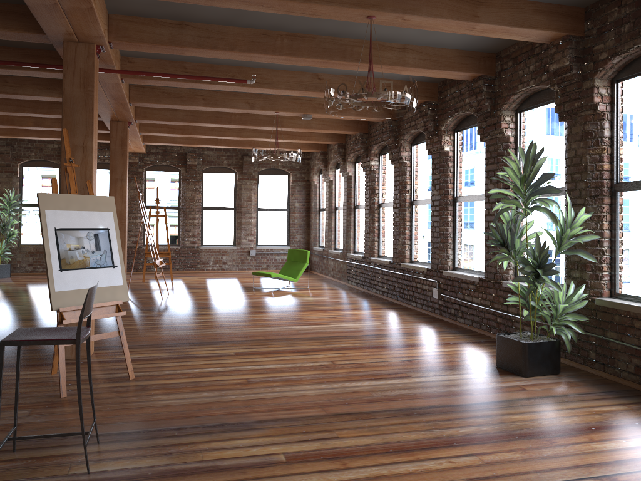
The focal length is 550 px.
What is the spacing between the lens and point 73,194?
468 cm

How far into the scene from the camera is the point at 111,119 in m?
9.50

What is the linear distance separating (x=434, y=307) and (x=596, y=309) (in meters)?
3.24

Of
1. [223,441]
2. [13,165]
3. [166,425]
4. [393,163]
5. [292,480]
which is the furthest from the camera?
[13,165]

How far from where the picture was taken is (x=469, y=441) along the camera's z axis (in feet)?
11.3

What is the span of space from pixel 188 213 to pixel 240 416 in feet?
37.1

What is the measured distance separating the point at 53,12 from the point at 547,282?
4.83m

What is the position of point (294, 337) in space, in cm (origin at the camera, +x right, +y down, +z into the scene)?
(-30, 144, 648)

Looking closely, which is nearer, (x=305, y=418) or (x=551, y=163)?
(x=305, y=418)

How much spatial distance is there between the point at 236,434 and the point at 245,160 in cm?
1179

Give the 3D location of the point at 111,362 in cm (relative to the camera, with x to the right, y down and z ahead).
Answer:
(-198, 140, 525)

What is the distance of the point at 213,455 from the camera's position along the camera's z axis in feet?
10.5

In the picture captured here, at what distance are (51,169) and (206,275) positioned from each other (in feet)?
15.5

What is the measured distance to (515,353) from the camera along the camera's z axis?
4.99 metres

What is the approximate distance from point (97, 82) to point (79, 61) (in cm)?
28

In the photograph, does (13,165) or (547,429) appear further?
(13,165)

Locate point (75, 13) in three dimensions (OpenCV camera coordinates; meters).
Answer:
(-2.06, -1.69, 4.66)

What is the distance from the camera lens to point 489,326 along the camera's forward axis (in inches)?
265

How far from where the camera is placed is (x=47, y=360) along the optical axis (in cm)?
532

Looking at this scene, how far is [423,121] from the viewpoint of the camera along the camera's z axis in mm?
8131

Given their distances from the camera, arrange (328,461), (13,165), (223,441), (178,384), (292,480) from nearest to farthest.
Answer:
(292,480) < (328,461) < (223,441) < (178,384) < (13,165)

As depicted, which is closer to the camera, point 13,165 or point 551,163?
point 551,163

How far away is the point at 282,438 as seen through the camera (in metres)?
3.45
